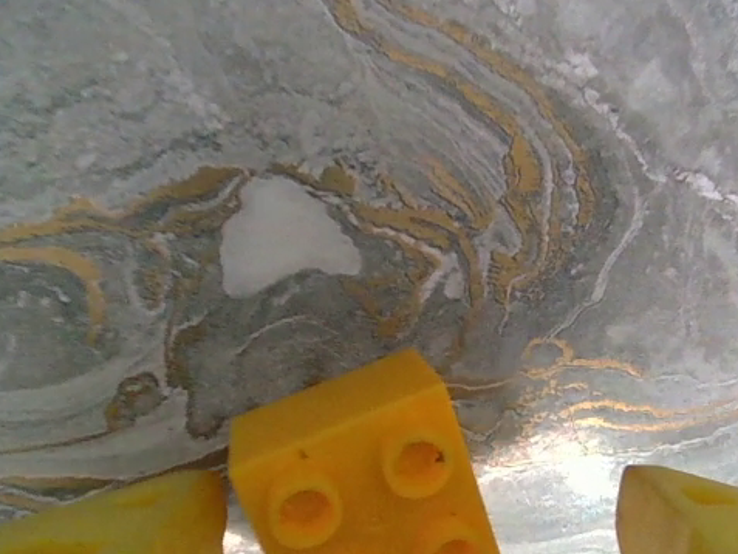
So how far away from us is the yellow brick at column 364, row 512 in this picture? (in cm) Roughly 8.4 centimeters from the viewpoint.
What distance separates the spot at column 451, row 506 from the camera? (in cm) Around 8.7 centimeters.
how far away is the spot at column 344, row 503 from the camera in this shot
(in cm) About 8.4 centimeters.
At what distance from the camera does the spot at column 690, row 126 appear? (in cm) Somewhere near 10.6 centimeters.
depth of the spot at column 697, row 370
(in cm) 11.5 centimeters from the camera.
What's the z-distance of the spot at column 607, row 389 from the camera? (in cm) Around 11.1 centimeters.
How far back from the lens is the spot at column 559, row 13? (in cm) I'd say 9.8 centimeters.
